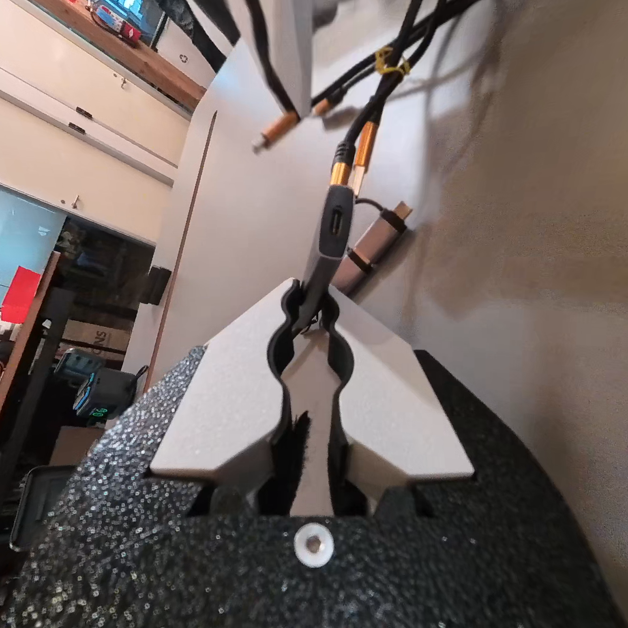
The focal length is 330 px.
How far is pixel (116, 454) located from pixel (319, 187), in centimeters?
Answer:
22.2 centimeters.
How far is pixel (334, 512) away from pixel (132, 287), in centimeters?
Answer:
423.3 centimeters.
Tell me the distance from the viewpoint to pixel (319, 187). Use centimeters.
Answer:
24.5 centimeters.
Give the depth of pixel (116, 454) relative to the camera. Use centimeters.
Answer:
6.5 centimeters.
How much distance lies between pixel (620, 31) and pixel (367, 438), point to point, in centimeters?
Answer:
17.1 centimeters.
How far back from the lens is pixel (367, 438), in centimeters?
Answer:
7.0 centimeters.
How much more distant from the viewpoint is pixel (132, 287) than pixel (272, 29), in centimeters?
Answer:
363.6 centimeters.
